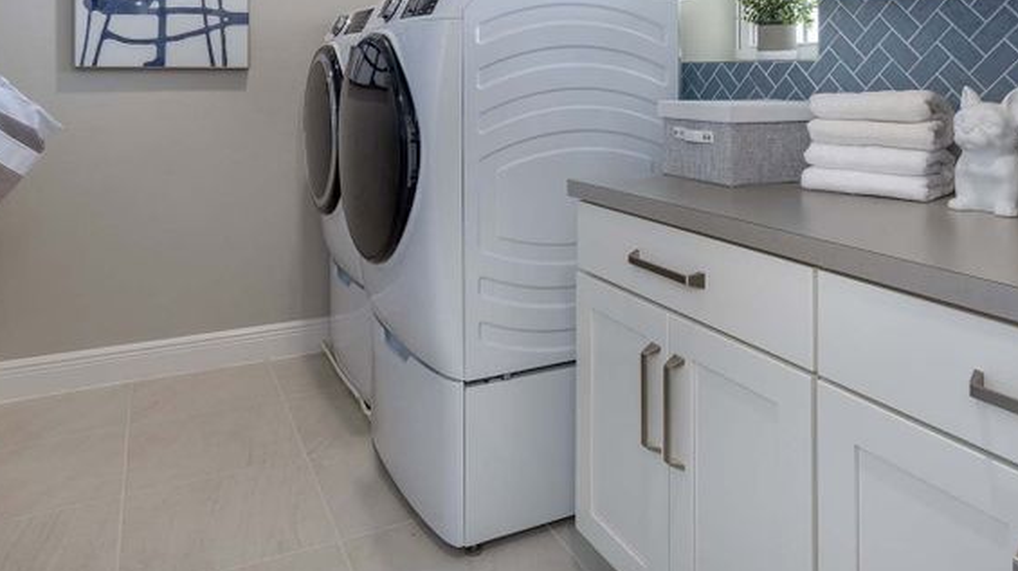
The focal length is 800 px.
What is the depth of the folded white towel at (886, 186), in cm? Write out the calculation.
Edge pixels: (800, 181), (952, 188)
True span ~ 28.0 cm
Span in the image = sqrt((952 - 800)**2 + (188 - 181)**2) = 152 px
Distance = focal length * true span / span in the image = 800 * 28.0 / 152 = 147.4 cm
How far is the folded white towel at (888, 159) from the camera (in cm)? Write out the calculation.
Edge pixels: (803, 155), (951, 165)
True span ~ 27.8 cm
Span in the image = sqrt((951 - 803)**2 + (165 - 155)**2) = 148 px
Distance = focal length * true span / span in the image = 800 * 27.8 / 148 = 150.3 cm
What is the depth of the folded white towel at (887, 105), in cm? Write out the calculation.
Edge pixels: (808, 106), (948, 106)
True span ~ 26.0 cm
Span in the image = 948 - 808 = 140 px
Distance = focal length * true span / span in the image = 800 * 26.0 / 140 = 148.6 cm
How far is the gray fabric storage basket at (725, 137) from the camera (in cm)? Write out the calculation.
Edge pixels: (660, 140), (809, 140)
True span ~ 31.8 cm
Span in the image = 809 - 660 = 149 px
Distance = focal length * true span / span in the image = 800 * 31.8 / 149 = 170.7 cm
